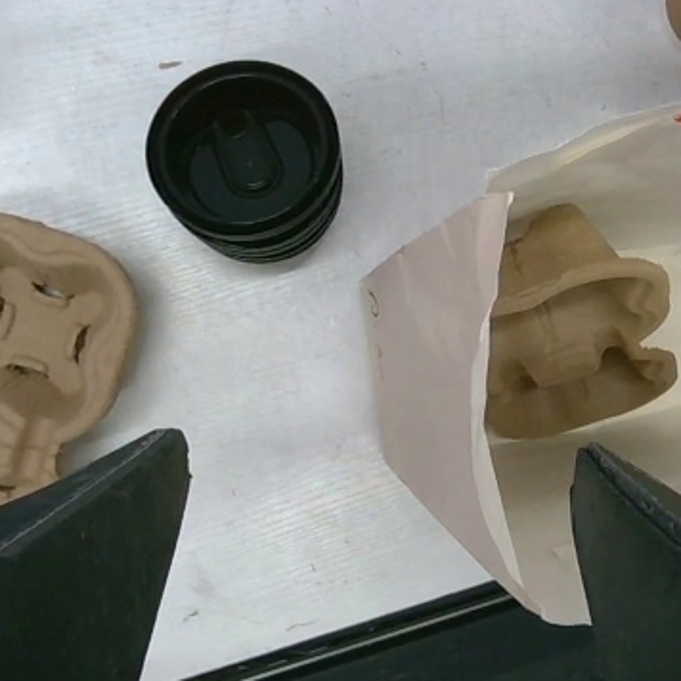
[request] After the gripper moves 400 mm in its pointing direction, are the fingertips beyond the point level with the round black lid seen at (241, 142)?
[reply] Yes
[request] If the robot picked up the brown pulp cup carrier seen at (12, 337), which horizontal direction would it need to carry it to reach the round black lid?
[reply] Right
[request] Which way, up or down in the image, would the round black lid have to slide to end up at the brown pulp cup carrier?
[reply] Down
